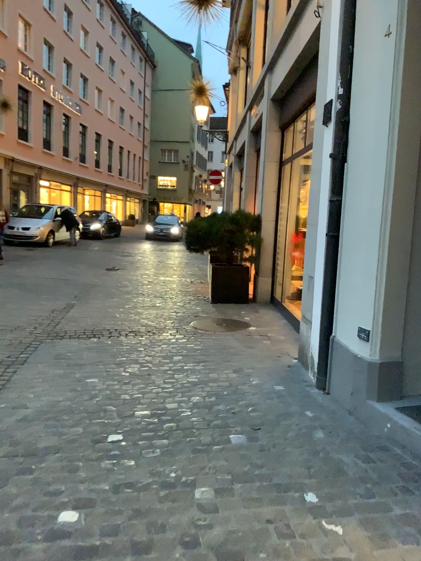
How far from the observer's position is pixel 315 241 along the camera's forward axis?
394 cm

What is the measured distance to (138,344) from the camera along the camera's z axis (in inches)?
186

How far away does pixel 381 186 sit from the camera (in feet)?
9.09

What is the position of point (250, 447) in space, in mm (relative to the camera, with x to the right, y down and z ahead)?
(227, 973, 2621)

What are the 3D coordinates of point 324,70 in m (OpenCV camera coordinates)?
(0.95, -1.69, 3.86)

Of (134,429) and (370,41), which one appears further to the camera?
(370,41)

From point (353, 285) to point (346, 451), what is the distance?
1.11 meters

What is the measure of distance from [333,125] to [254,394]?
2.11 meters

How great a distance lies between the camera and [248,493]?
217 cm

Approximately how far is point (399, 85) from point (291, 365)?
2.44 m

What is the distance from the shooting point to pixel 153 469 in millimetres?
2363

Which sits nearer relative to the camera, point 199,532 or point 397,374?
point 199,532

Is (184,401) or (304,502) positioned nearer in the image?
(304,502)

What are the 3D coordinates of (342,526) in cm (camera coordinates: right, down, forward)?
(55, 105, 194)

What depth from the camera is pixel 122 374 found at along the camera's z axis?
3.81 meters

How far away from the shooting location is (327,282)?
3648 mm

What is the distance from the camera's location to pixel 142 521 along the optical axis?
1.95 metres

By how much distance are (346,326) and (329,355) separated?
1.07 feet

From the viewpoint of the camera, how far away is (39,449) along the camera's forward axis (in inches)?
101

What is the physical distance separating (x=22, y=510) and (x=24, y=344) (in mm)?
2712

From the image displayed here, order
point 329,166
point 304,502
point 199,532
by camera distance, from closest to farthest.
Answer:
point 199,532 < point 304,502 < point 329,166

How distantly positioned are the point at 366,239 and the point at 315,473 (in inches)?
57.7

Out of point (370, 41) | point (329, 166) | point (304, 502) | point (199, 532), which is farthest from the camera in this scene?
point (329, 166)
